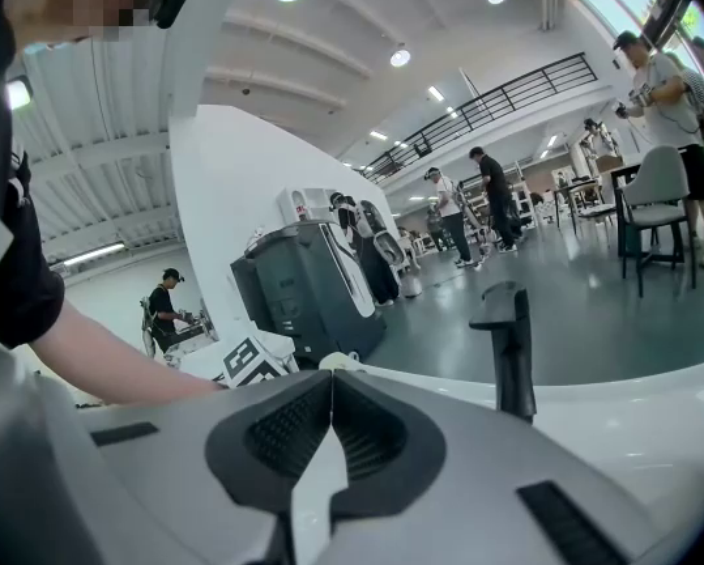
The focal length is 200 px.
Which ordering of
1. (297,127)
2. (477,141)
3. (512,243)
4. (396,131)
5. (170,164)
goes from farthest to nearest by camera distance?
(396,131) > (297,127) > (477,141) > (512,243) > (170,164)

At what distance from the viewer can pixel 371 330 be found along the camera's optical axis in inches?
56.49

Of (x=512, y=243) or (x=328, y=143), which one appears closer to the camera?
(x=512, y=243)

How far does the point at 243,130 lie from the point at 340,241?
2590 millimetres

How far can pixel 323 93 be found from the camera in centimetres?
466.5

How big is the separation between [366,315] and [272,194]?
83.03 inches

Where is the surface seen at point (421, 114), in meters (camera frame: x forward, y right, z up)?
(5.659, 2.632, 6.034)

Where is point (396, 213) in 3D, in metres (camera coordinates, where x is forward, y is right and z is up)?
(7.142, 1.696, 2.571)

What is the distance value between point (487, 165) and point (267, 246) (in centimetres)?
334.6

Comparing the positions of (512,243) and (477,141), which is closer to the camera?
(512,243)

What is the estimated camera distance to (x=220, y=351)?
0.94 metres

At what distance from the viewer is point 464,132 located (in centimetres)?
429.3

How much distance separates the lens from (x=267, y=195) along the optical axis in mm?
2352

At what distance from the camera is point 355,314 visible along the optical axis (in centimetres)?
134.2

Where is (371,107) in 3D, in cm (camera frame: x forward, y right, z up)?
(509.4, 73.6, 562.2)

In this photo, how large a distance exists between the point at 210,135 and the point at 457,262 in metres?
4.21

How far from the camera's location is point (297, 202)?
2449 millimetres

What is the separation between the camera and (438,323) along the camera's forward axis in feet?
4.87

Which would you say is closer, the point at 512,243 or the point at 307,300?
the point at 307,300

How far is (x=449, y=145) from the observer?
168.57 inches

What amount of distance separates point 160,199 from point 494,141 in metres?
7.00

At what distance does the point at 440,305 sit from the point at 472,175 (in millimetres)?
6505

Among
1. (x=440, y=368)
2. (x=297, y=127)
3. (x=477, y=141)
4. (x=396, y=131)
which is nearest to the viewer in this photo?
(x=440, y=368)
